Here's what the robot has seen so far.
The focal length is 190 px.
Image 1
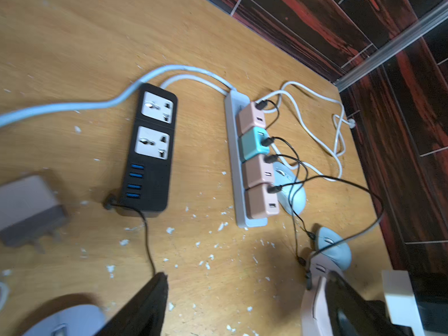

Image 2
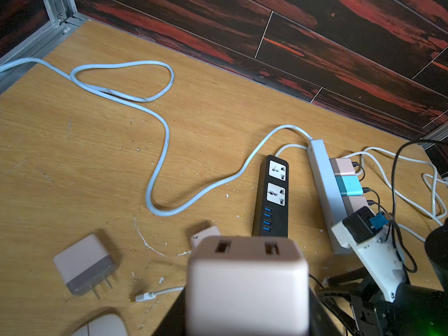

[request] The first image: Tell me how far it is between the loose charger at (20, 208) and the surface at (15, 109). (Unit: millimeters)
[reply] 104 millimetres
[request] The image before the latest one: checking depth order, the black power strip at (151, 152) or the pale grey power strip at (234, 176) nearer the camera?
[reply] the black power strip
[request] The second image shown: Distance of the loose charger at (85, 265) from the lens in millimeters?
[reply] 218 millimetres
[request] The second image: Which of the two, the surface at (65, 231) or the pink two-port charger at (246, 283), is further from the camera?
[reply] the surface at (65, 231)
